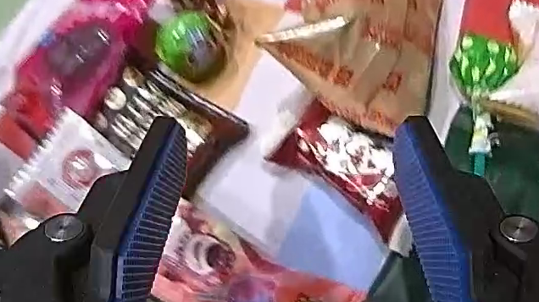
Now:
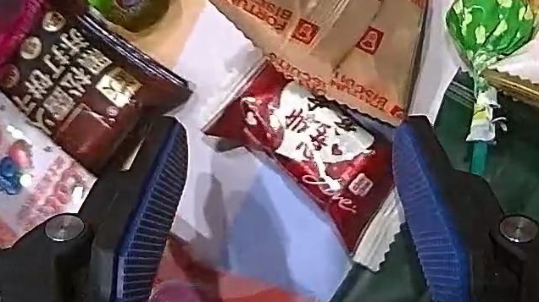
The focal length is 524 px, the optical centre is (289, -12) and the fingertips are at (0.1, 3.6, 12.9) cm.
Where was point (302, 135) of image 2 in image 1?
[344, 155]
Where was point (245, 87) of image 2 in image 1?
[297, 122]
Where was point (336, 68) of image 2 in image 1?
[367, 104]
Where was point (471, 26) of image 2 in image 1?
[468, 68]
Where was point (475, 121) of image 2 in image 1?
[474, 138]
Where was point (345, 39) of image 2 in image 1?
[373, 81]
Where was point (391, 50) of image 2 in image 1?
[408, 89]
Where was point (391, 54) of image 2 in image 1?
[408, 92]
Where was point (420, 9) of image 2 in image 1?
[429, 57]
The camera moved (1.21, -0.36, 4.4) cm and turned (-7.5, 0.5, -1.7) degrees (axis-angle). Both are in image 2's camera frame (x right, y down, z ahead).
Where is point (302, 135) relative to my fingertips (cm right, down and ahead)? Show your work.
In image 1: (344, 155)
Lens distortion: too large to triangulate
Estimated depth: about 12.8 cm
Right of the camera = (x - centre x) * depth / focal length = (302 - 289) * 12.8 / 524 = 0.3 cm
Down from the camera = (y - centre y) * depth / focal length = (135 - (-12)) * 12.8 / 524 = 3.6 cm
From the fingertips = (right, down, depth) - fingertips = (0.3, 3.6, 12.8) - (0.1, 3.6, 12.9) = (0.2, 0.0, -0.1) cm
Would the fingertips close on that exact spot? yes
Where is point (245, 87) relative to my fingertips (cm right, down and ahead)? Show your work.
In image 1: (297, 122)
Lens distortion: small
Corrected for the turn = (297, 122) rotated by (7.5, -0.5, 1.7) degrees = (289, 51)
Parallax in x = 289 - 245 = 44 px
Pixels from centre = 289 - 289 = 0 px
Depth = (focal length * move right - pixels from centre * move ahead) / parallax = (524 * 1.21 - 0 * 4.4) / 44 = (634.04 - 0) / 44 = 634.04 / 44 = 14.4 cm
Right of the camera = (x - centre x) * depth / focal length = (245 - 289) * 14.4 / 524 = -1.2 cm
Down from the camera = (y - centre y) * depth / focal length = (87 - (-12)) * 14.4 / 524 = 2.7 cm
From the fingertips = (right, down, depth) - fingertips = (-1.2, 2.7, 14.4) - (0.1, 3.6, 12.9) = (-1.3, -0.9, 1.5) cm
Would the fingertips close on that exact spot? no
